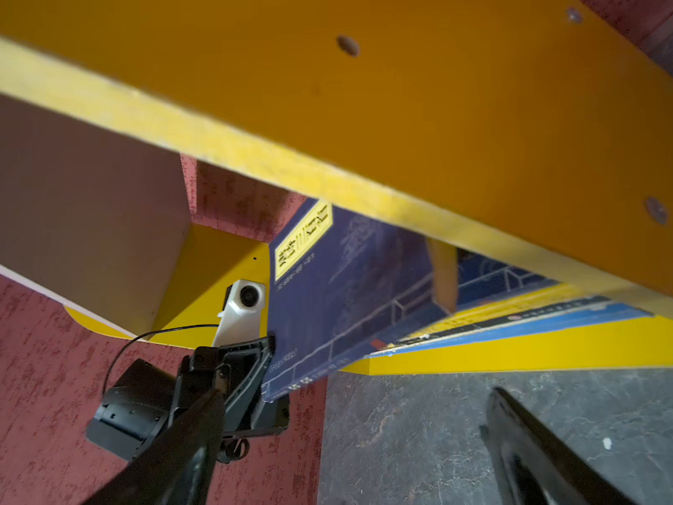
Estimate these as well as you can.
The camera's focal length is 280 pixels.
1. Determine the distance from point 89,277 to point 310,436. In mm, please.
It's about 702 mm.
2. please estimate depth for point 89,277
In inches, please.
It's roughly 9.7 in from the lens.
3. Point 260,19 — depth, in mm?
Estimated at 62 mm.
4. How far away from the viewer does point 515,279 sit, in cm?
About 10.7 cm.
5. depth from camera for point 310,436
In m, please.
About 0.776 m from the camera.
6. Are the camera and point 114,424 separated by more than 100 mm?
yes
